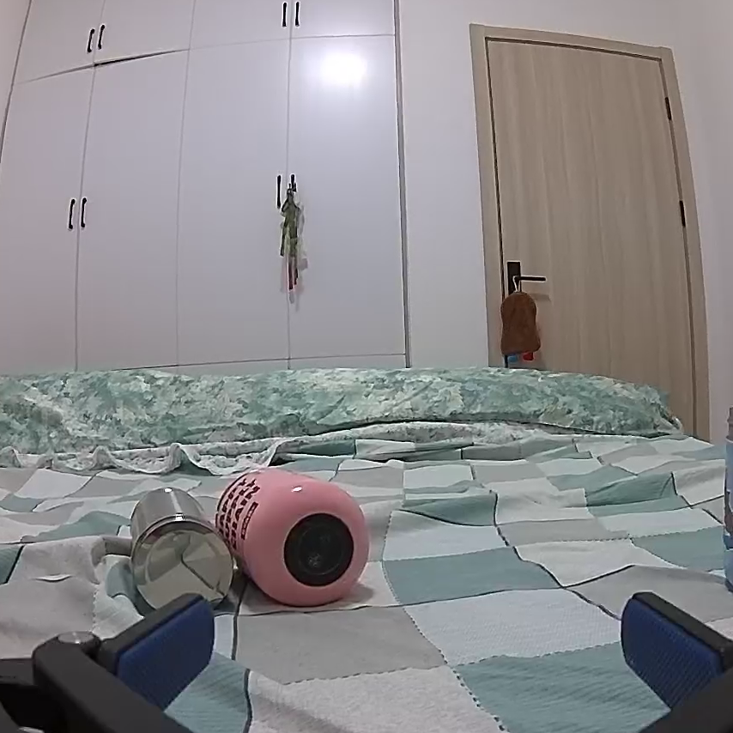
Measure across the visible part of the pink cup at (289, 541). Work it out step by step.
Physical size ≈ 7.9 cm
Edges: (272, 599), (308, 477)
Size in the image = √((308 - 272)² + (599 - 477)²) = 127 px
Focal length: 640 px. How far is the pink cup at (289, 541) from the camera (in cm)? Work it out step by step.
Depth = focal length · physical size / size in the image = 640 · 7.9 / 127 = 39.8 cm
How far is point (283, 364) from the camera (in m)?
2.293
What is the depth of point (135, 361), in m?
2.233
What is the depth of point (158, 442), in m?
1.112
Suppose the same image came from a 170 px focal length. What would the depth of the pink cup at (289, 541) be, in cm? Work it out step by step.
Depth = focal length · physical size / size in the image = 170 · 7.9 / 127 = 10.6 cm
